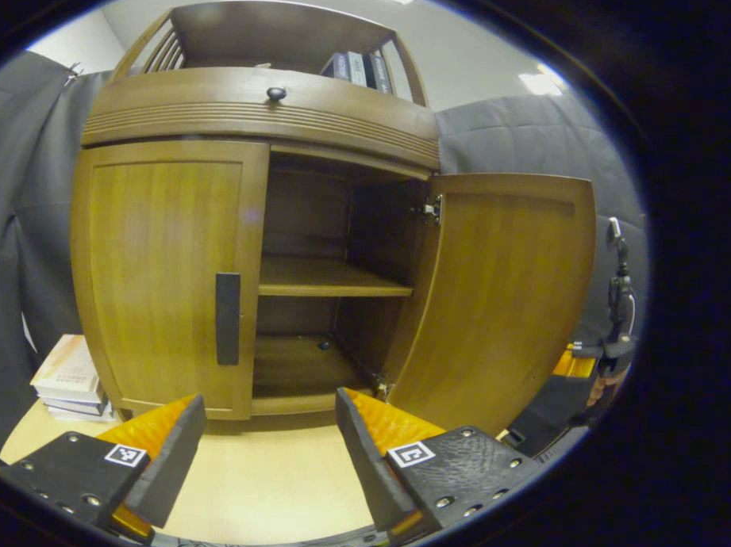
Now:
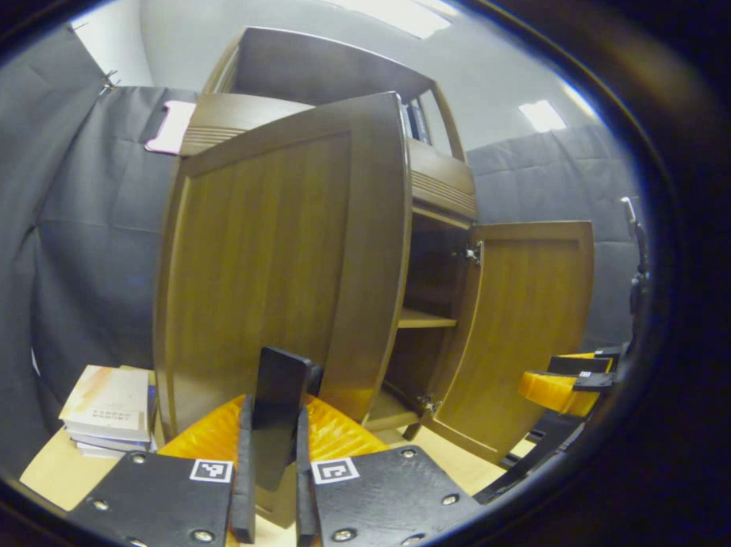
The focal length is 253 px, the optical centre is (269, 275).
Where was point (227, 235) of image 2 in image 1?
[76, 242]
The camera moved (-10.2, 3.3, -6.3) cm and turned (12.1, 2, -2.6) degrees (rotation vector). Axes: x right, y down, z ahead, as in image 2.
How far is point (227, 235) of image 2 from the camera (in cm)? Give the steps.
In image 1: (76, 242)
Lens distortion: too large to triangulate
Depth by eye ≈ 19.8 cm
